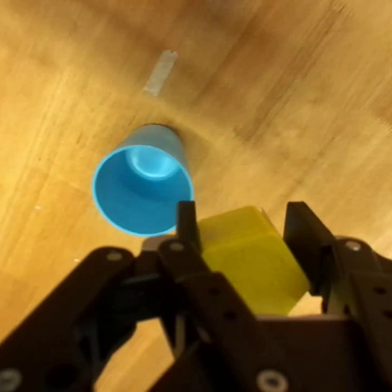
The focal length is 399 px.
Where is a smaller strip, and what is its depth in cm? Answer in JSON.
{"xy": [160, 72], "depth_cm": 34.4}
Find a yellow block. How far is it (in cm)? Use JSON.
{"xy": [252, 263], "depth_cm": 14.2}
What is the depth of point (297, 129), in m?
0.36
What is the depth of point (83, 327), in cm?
9.1
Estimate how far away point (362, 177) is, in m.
0.38
